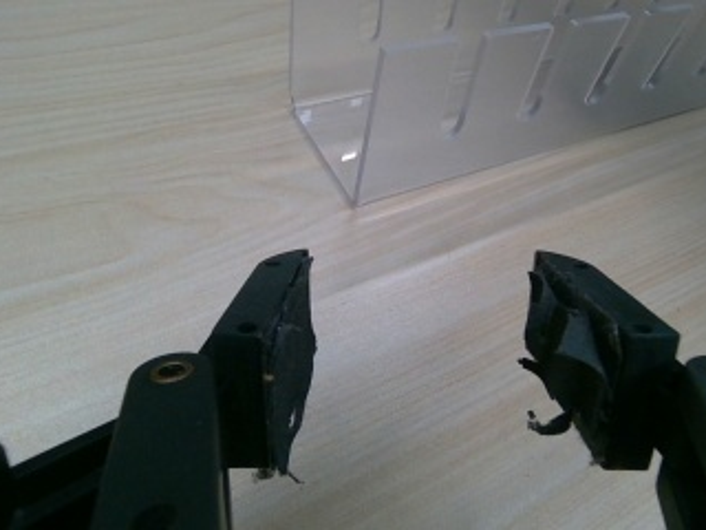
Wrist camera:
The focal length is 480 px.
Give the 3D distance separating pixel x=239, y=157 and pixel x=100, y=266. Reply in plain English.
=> 6.9 cm
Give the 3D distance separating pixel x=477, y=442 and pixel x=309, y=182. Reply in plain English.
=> 11.8 cm
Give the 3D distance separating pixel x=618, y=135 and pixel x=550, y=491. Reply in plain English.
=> 19.1 cm
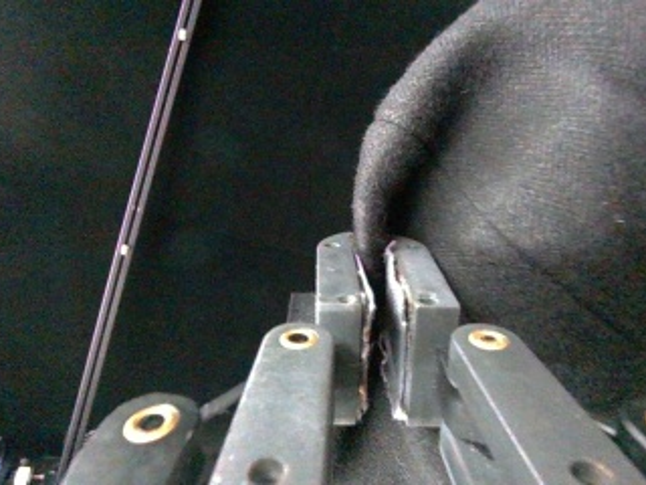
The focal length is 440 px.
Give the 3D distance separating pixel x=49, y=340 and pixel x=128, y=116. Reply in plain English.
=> 60.8 cm
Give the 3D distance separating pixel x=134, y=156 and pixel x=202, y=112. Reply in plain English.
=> 20.1 cm
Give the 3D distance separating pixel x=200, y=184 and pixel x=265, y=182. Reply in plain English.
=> 17.1 cm
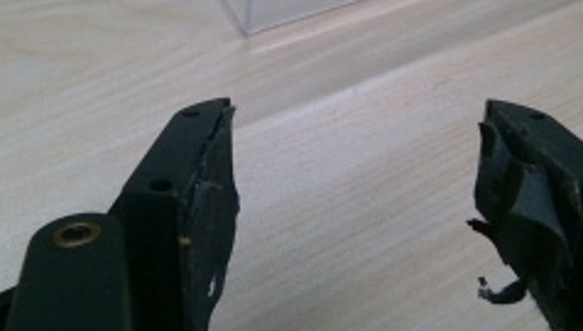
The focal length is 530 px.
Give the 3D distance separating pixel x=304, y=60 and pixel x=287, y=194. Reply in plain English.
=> 5.2 cm
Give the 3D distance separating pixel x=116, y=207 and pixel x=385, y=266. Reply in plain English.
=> 9.4 cm
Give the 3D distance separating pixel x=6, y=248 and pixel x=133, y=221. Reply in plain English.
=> 8.5 cm
